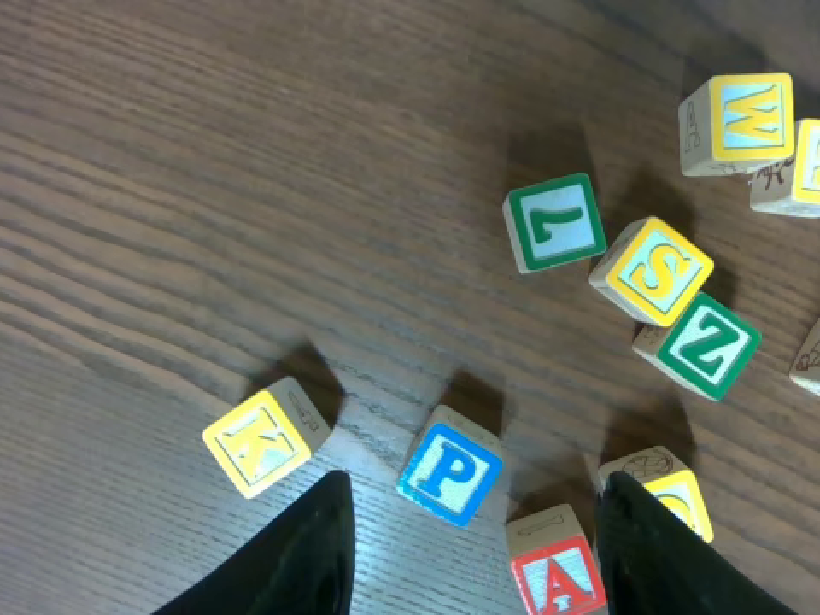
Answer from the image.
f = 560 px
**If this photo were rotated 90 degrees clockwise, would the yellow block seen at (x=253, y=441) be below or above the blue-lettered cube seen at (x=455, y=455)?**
above

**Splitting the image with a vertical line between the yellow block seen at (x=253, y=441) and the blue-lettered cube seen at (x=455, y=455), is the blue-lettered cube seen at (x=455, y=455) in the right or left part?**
right

